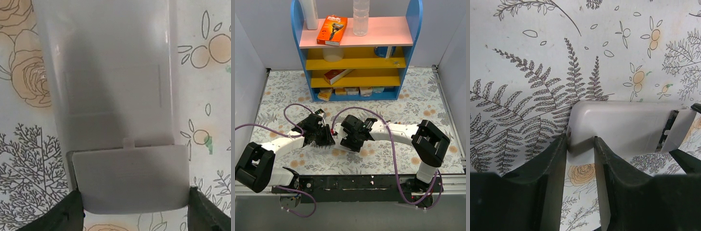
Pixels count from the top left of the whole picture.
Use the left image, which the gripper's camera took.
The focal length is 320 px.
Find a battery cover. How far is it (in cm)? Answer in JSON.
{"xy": [127, 177], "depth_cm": 14.0}
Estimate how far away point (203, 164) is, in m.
0.167
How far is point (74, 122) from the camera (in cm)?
13.4
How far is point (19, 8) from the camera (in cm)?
13.0
